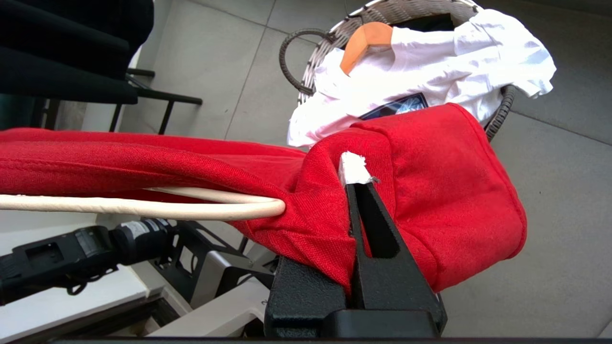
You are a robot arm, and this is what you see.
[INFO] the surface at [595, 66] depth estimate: 66.9 centimeters.
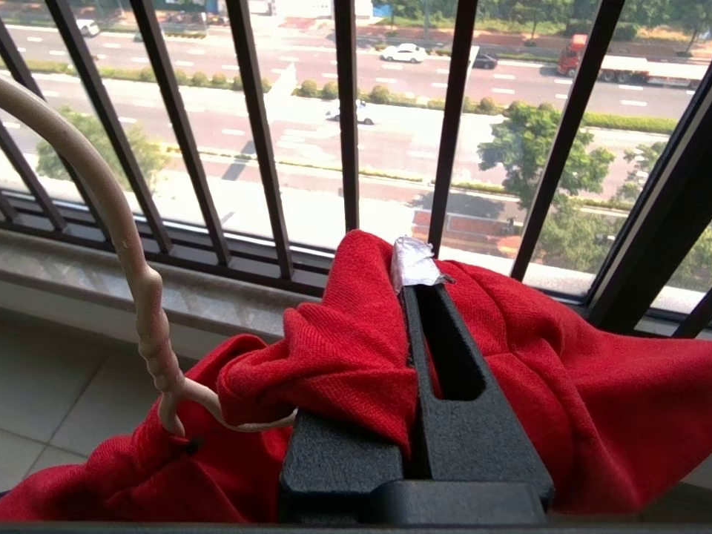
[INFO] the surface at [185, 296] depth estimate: 93.4 centimeters.
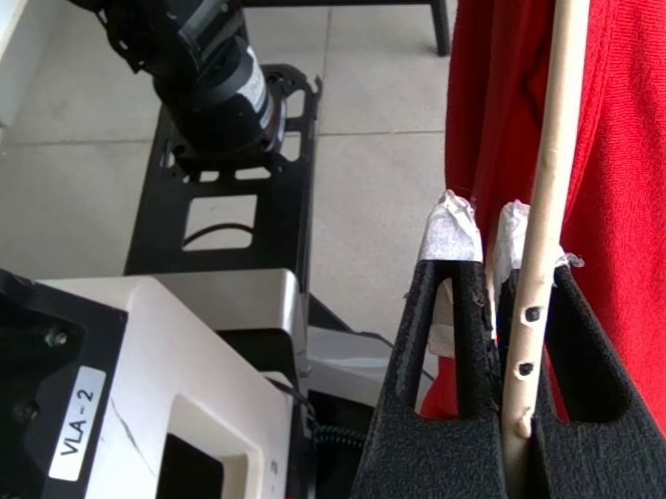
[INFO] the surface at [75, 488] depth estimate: 25.3 centimeters.
